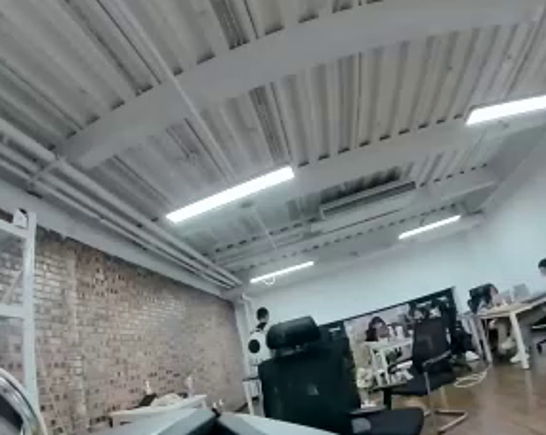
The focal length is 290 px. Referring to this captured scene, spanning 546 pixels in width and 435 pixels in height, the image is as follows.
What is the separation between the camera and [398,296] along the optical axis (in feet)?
14.753

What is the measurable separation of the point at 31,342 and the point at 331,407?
1.530 meters

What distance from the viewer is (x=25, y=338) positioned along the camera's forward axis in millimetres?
899

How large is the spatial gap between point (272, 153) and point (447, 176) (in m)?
2.875

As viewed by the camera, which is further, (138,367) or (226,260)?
(226,260)

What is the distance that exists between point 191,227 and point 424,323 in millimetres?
2762

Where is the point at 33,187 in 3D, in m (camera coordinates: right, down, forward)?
(-1.794, -0.300, 1.768)

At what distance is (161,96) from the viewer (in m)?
1.793

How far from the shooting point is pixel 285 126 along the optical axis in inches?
101.32

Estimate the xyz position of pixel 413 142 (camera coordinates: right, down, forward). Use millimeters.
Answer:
(1490, -822, 3029)

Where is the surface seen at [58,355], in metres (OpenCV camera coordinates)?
(-1.494, 0.936, 1.517)

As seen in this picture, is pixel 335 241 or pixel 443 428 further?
pixel 335 241

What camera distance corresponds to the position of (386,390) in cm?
166.7

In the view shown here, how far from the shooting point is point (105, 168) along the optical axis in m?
2.304

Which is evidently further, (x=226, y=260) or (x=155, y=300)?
(x=226, y=260)

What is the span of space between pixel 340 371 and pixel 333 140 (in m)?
2.206

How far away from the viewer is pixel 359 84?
7.823ft

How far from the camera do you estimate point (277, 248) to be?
14.797 feet

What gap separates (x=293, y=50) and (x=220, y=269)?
3228 mm

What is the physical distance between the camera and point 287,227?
440.5 cm

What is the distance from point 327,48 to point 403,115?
1.487m

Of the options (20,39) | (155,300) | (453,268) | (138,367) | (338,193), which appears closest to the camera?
(20,39)

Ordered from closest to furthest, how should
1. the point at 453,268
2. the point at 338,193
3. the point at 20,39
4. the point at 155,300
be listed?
the point at 20,39 < the point at 155,300 < the point at 338,193 < the point at 453,268
